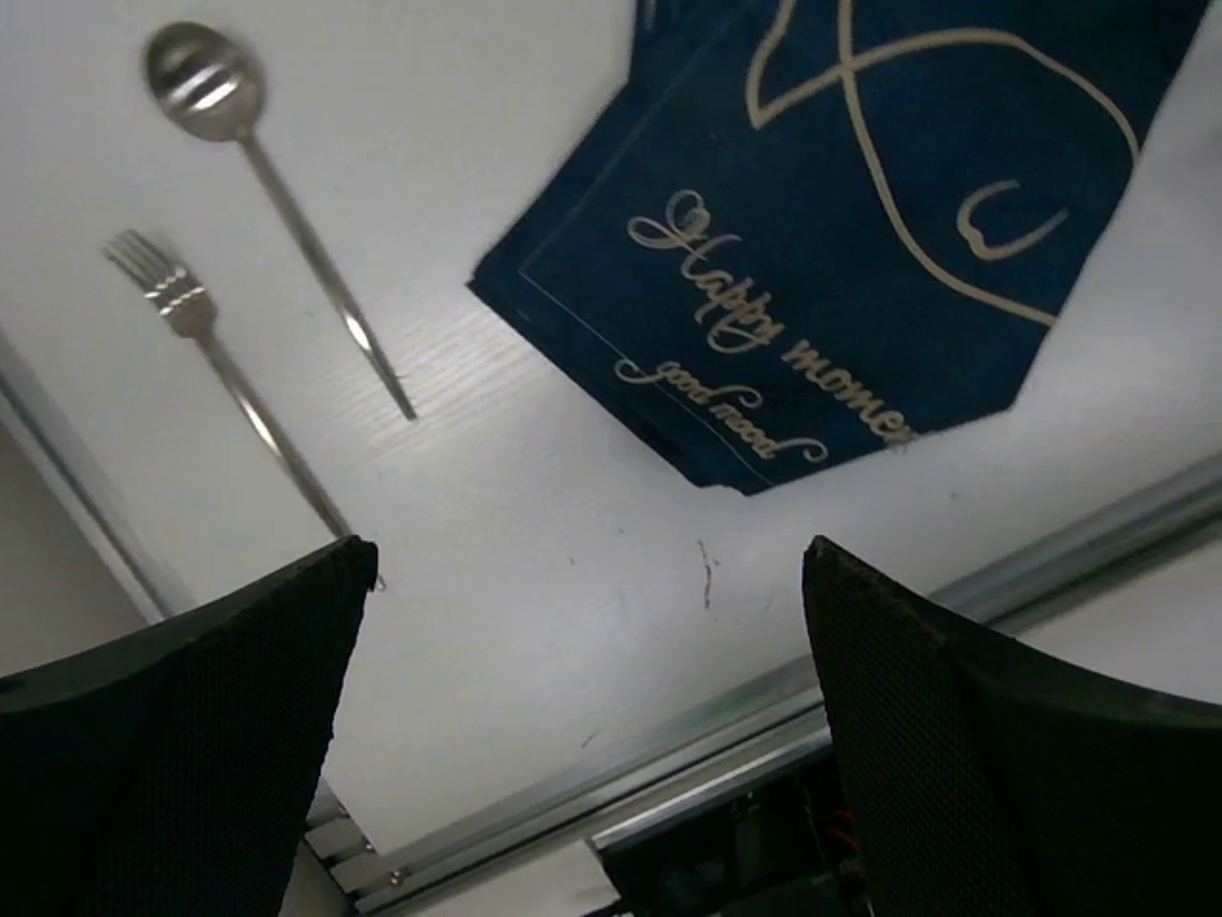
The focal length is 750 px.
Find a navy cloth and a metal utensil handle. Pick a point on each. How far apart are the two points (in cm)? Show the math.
Navy cloth: pixel (804, 256), depth ~ 37.3 cm
Metal utensil handle: pixel (302, 234), depth ~ 38.1 cm
Difference in the image plane ~ 25.4 cm
Depth difference = 38.1 - 37.3 = 0.8 cm
Straight-line distance = sqrt(difference in the image plane**2 + depth difference**2) = sqrt(25.4**2 + 0.8**2) = 25.4 cm
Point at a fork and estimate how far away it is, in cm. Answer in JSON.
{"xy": [159, 276], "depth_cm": 38.6}
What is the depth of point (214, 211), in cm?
38.0
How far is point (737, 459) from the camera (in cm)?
39.1
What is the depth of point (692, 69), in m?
0.36
